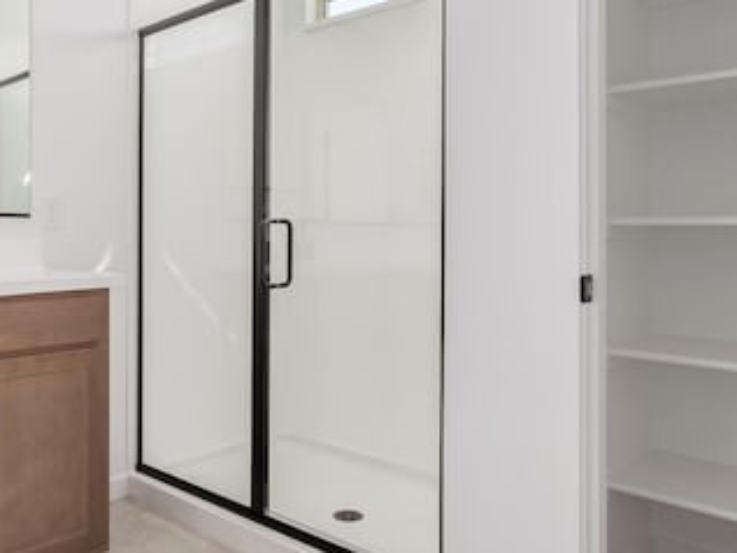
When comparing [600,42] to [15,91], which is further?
[15,91]

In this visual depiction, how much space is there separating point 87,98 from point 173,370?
3.63ft

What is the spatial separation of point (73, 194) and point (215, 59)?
740 mm

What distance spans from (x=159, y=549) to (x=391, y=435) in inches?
34.1

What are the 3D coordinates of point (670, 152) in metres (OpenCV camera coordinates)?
(0.94, -0.40, 2.36)

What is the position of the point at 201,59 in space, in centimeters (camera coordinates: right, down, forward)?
(-63, -82, 265)

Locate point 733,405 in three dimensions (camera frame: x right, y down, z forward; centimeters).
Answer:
(108, 38, 231)

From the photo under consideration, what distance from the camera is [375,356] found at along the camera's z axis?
7.94ft

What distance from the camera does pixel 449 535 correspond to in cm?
182

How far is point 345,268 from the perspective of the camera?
93.9 inches

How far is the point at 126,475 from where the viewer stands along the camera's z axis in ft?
9.46

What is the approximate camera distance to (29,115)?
2520mm

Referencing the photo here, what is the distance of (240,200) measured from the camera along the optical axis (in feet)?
8.34

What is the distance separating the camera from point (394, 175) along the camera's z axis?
2.19 m

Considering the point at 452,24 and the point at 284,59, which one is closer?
the point at 452,24

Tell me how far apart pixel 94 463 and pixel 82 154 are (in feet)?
3.95

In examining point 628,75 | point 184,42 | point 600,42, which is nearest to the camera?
point 600,42

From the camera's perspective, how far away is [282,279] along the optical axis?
2.47 metres

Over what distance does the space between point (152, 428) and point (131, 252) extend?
0.71m

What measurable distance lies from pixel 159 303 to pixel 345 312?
0.87 m

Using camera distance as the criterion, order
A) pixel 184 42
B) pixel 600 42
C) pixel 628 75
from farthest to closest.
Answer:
pixel 184 42 > pixel 628 75 > pixel 600 42

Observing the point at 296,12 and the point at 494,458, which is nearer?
the point at 494,458

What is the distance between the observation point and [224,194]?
8.53ft
